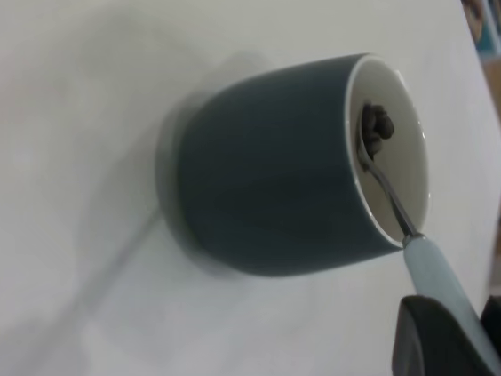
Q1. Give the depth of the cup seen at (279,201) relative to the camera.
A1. The camera is 8.6 in from the cup seen at (279,201).

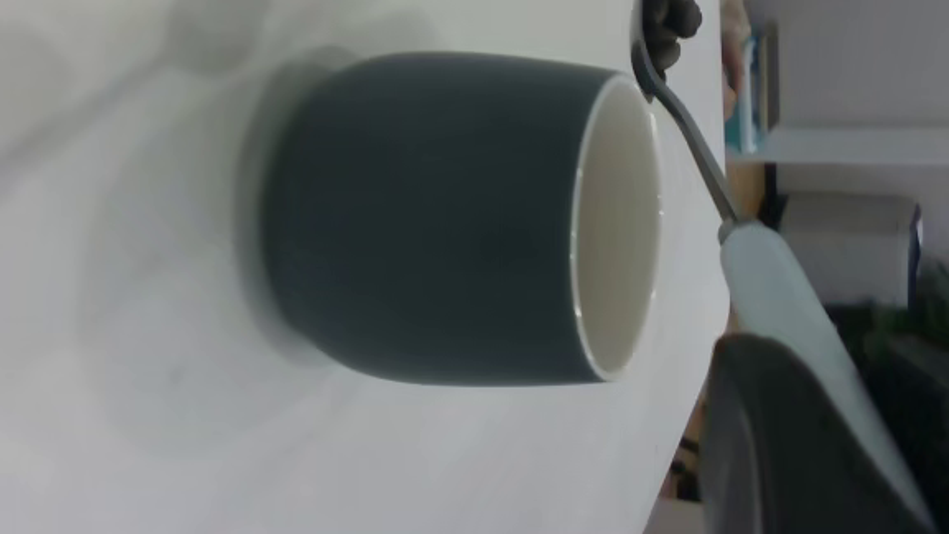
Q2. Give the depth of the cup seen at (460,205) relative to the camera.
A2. The camera is 9.7 in from the cup seen at (460,205).

